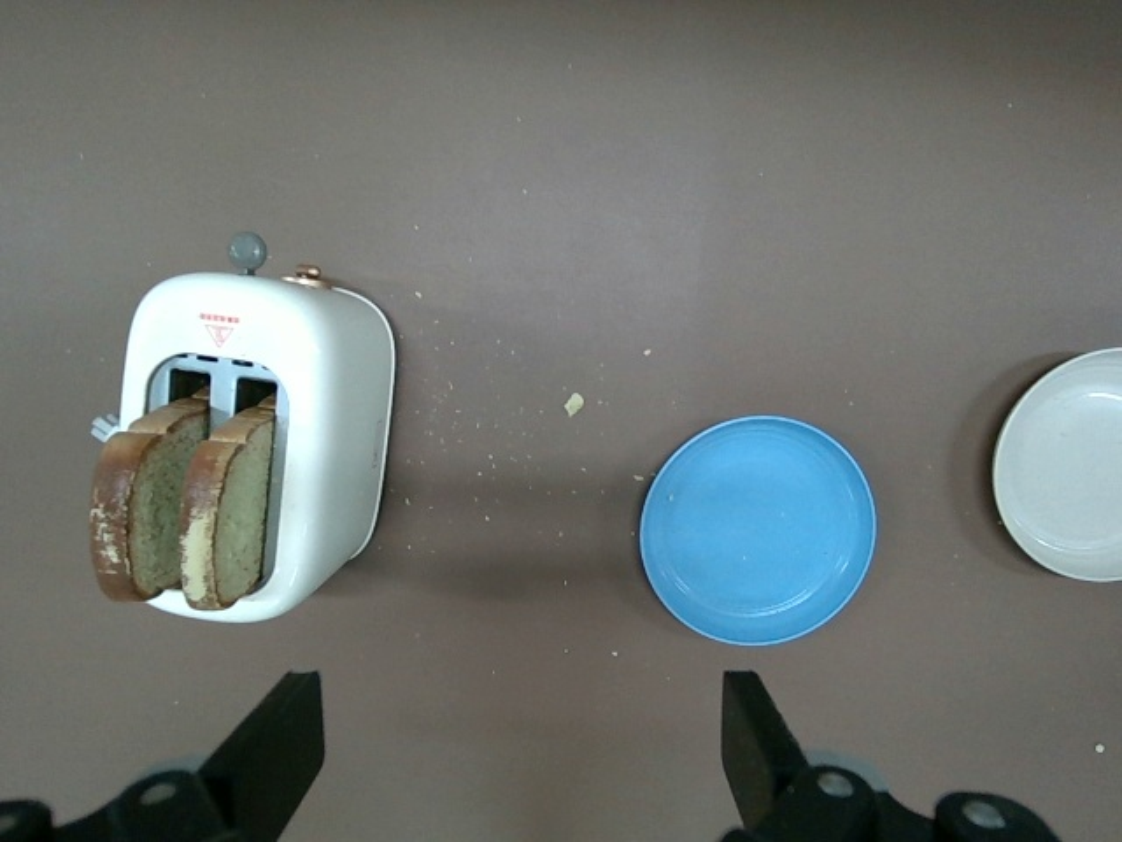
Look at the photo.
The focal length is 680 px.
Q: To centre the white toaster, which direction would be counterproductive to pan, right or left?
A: right
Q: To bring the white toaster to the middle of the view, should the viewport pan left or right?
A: left
